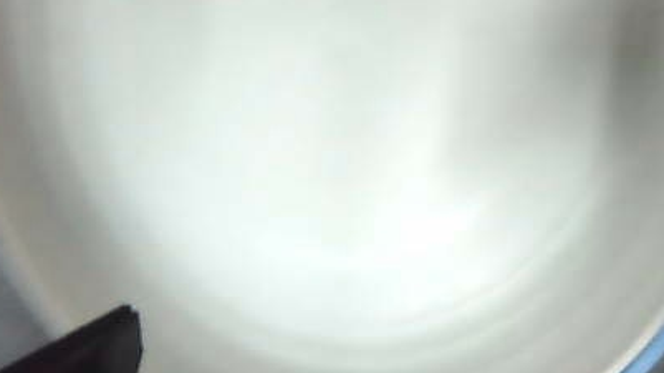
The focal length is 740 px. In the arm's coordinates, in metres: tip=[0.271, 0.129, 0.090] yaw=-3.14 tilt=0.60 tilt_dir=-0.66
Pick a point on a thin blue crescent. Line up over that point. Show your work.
Thin blue crescent: pixel (646, 363)
Going straight down, the gripper lands at: (536, 272)
Error right in the image ≈ 0.028 m
Error up in the image ≈ -0.013 m
Image right, in the arm's axes = (cos(yaw), sin(yaw)) = (cos(-3.14), sin(-3.14)) = (-1.000, -0.002)
Image up, in the arm's axes = (-sin(yaw), cos(yaw)) = (0.002, -1.000)
Move = error right × image right + error up × image up = 0.028 × (-1.000, -0.002) + (-0.013) × (0.002, -1.000) = (-0.028, 0.013) m
Goal = tip + move = (0.271, 0.129) + (-0.028, 0.013) = (0.243, 0.142) m
Length of the move = √((-0.028)² + 0.013²) = 0.031 m
Lined up before the move (within 0.02 m)? 0.031 ≥ 0.02, so no
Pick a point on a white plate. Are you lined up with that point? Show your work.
White plate: pixel (370, 85)
Going straight down, the gripper lands at: (536, 272)
Error right in the image ≈ -0.047 m
Error up in the image ≈ 0.045 m
Image right, in the arm's axes = (cos(yaw), sin(yaw)) = (cos(-3.14), sin(-3.14)) = (-1.000, -0.002)
Image up, in the arm's axes = (-sin(yaw), cos(yaw)) = (0.002, -1.000)
Move = error right × image right + error up × image up = -0.047 × (-1.000, -0.002) + 0.045 × (0.002, -1.000) = (0.047, -0.045) m
Goal = tip + move = (0.271, 0.129) + (0.047, -0.045) = (0.318, 0.084) m
Length of the move = √(0.047² + (-0.045)²) = 0.065 m
Lined up (within 0.02 m)? 0.065 ≥ 0.02, so no
